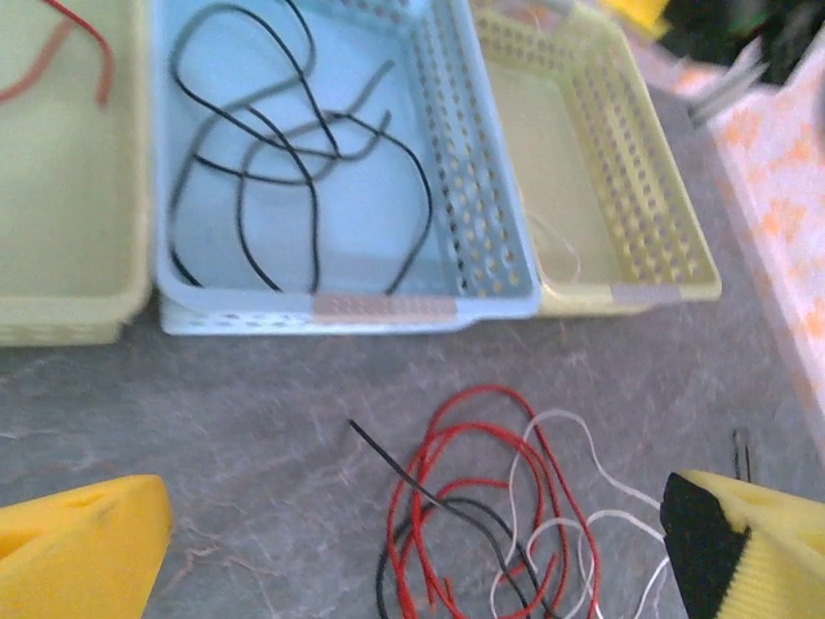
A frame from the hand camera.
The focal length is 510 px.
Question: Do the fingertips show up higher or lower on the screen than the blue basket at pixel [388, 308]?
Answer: The fingertips are lower in the picture.

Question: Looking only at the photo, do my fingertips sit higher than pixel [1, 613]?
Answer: Yes.

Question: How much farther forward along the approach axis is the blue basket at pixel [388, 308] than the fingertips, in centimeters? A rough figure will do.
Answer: It's 15 centimeters.

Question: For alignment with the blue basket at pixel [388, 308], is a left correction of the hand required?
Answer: yes

